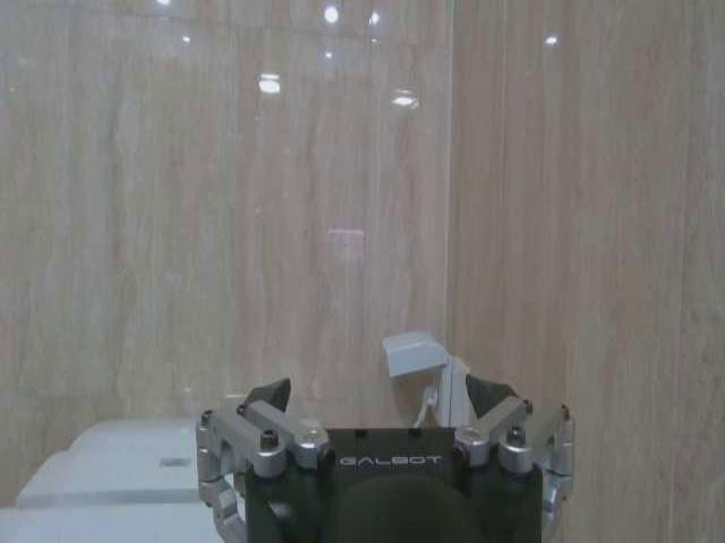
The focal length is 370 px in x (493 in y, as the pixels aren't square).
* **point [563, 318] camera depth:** 14.8 in
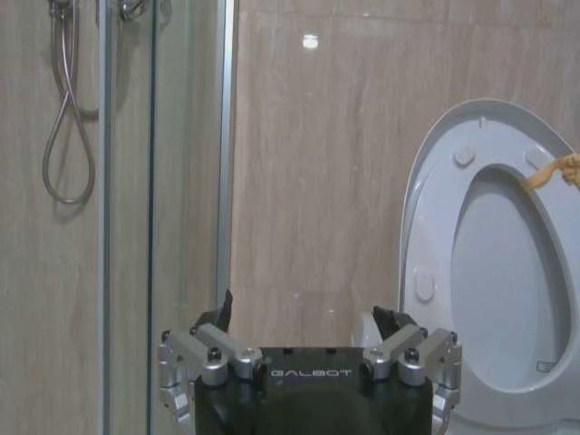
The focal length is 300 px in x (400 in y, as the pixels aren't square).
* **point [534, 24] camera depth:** 30.0 in
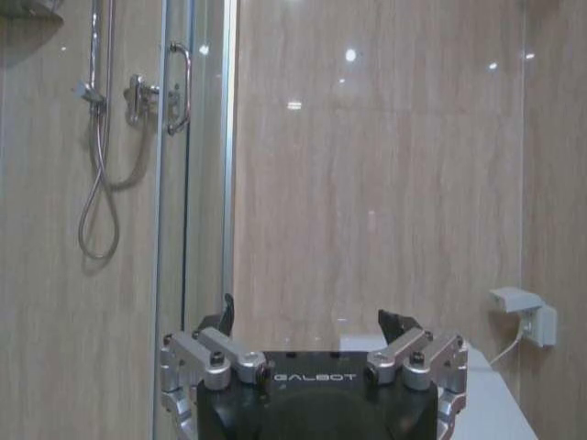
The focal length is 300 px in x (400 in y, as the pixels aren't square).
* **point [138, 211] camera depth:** 40.2 in
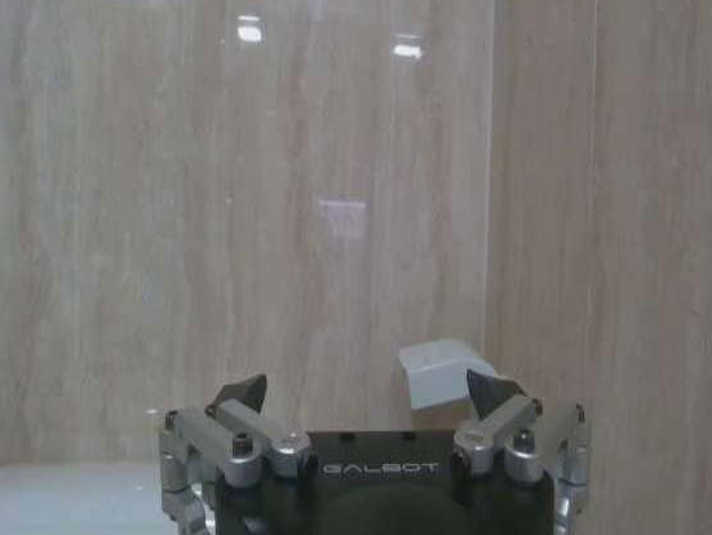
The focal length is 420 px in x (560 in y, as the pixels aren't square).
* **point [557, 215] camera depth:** 17.4 in
